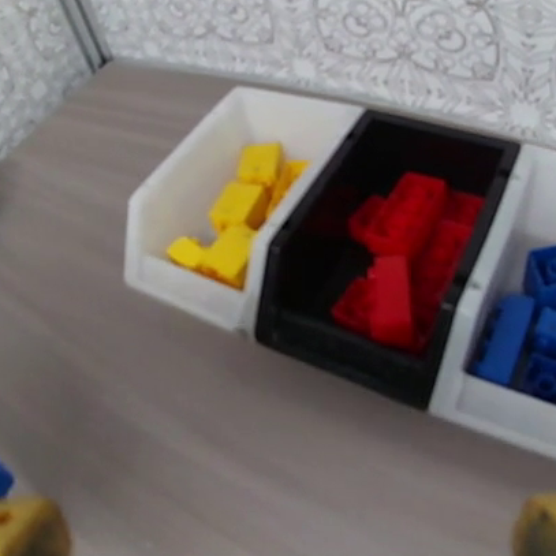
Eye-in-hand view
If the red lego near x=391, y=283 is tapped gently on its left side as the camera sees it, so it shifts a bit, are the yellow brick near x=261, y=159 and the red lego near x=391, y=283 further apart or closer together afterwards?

further apart

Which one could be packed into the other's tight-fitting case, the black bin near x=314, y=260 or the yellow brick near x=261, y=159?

the yellow brick

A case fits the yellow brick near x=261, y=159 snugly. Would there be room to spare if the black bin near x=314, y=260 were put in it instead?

no

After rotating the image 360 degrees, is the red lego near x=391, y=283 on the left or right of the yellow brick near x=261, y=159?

right

